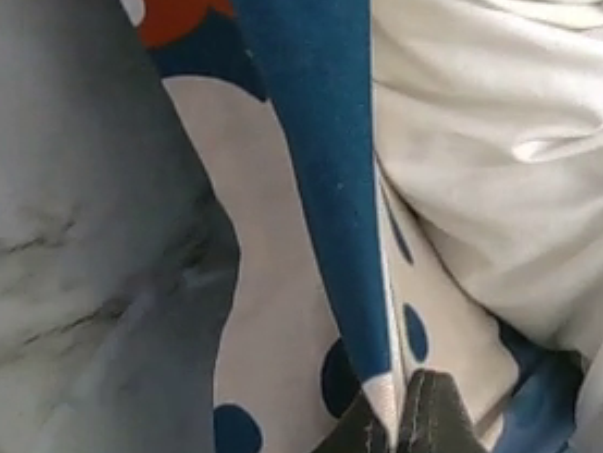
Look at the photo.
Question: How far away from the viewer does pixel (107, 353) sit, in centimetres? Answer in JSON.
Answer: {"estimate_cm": 24.0}

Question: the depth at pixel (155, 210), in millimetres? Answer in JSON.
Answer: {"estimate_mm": 248}

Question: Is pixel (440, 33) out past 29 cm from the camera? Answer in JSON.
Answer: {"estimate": false}

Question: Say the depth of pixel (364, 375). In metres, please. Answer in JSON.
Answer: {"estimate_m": 0.122}

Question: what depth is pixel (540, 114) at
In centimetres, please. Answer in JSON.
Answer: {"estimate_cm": 18.2}

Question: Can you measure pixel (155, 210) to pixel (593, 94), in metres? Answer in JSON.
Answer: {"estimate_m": 0.126}

